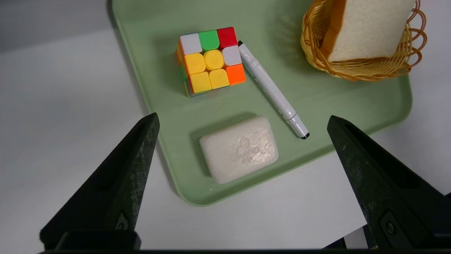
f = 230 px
Give an estimate of the overall length of the white soap bar seen at (x=240, y=151). I need it in inches.
=> My estimate is 3.4 in.
gripper aperture needed for the white soap bar seen at (x=240, y=151)? I need it in inches.
=> I'd estimate 2.4 in.
Which one's nearer, the white marker or the puzzle cube?
=> The puzzle cube is nearer.
In this picture, how far from the camera is the white soap bar seen at (x=240, y=151)? I need it in inches.
=> The white soap bar seen at (x=240, y=151) sits about 10.4 in away.
